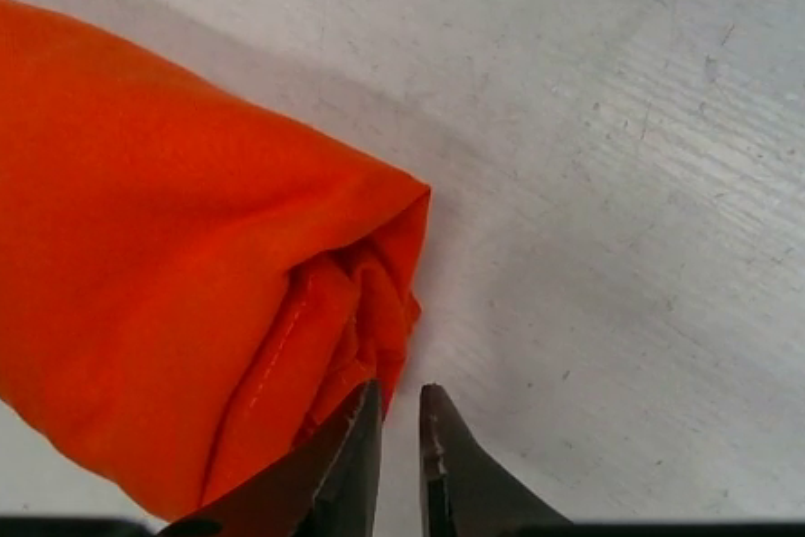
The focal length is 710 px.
If the gripper were to line up with the orange-red t-shirt near <85, 277>, would it shift left or right?
left
What's the camera's distance to the orange-red t-shirt near <85, 277>? In inches, please. No need to be exact. Leave out the unit.
7
